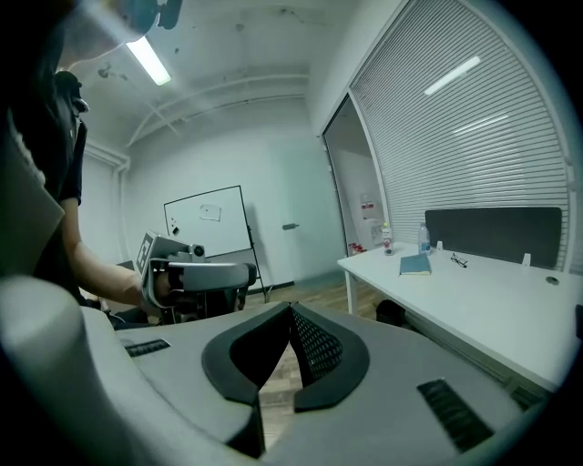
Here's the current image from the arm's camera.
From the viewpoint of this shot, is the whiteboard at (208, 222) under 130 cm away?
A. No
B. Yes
A.

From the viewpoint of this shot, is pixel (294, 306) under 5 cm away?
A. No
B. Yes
A.

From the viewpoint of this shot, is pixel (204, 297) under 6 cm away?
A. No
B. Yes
A.

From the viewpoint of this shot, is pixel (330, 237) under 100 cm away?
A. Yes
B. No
B.

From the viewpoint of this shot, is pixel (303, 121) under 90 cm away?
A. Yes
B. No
B.

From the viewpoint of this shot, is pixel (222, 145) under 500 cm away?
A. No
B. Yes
B.

